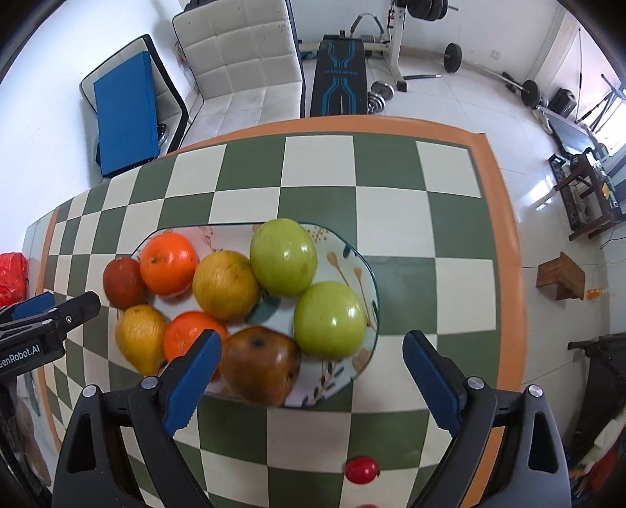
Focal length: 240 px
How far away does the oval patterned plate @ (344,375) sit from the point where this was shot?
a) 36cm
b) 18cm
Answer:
b
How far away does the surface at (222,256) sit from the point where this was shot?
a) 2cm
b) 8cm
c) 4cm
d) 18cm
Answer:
d
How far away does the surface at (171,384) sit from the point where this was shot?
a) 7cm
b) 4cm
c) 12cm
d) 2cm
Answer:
a
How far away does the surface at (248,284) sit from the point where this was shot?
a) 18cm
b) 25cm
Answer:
a
